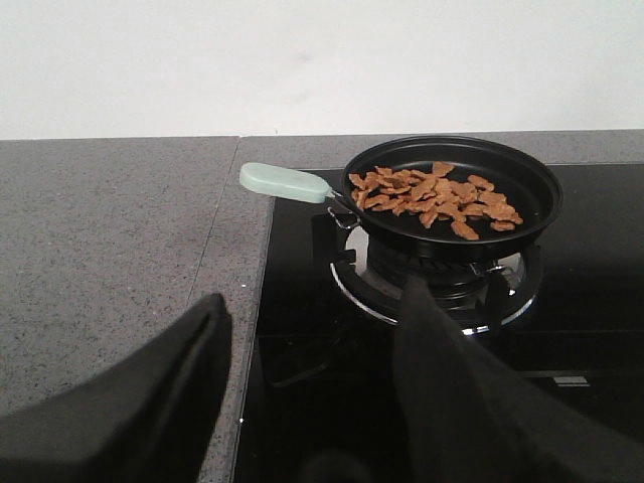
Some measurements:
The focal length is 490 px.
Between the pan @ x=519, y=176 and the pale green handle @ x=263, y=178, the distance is twenty-two centimetres.
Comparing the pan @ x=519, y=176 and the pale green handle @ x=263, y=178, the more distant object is the pan.
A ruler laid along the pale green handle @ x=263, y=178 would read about seven centimetres.
